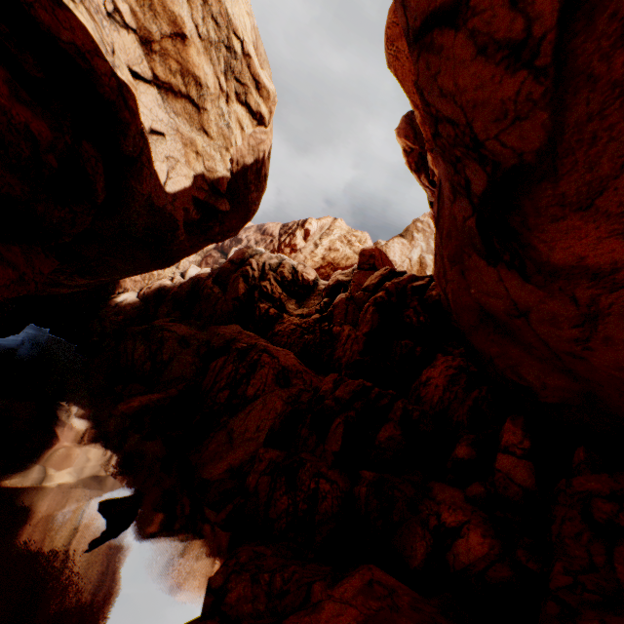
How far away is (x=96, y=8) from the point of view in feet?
29.9

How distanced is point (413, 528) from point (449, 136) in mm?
11179

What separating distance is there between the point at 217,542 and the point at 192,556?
1.24 meters

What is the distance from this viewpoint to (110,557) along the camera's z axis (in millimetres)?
9781

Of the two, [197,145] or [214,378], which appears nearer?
[197,145]

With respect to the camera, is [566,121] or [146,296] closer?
[566,121]

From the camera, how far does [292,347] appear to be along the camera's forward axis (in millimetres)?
27172

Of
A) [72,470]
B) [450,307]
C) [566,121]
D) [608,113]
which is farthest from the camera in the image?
[72,470]

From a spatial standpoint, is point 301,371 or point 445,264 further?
point 301,371

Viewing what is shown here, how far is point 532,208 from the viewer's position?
548 cm

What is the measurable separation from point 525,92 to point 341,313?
24.4 m

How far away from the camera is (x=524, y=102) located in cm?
434

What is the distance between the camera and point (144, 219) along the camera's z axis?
15.1 m

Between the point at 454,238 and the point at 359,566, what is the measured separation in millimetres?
10025

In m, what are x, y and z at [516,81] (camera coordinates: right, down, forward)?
(2.78, -3.14, 4.25)

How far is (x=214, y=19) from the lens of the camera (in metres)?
14.5

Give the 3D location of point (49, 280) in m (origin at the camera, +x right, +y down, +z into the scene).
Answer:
(-12.76, -1.54, 15.15)

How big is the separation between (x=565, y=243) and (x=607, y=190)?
4.21 ft

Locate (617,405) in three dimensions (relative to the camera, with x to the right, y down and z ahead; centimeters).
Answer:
(732, 223, 748)

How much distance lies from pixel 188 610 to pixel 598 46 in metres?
14.4

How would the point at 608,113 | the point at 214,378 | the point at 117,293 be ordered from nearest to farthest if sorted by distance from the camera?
the point at 608,113 < the point at 214,378 < the point at 117,293

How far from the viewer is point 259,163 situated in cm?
2139

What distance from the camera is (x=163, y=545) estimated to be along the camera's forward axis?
1095 cm
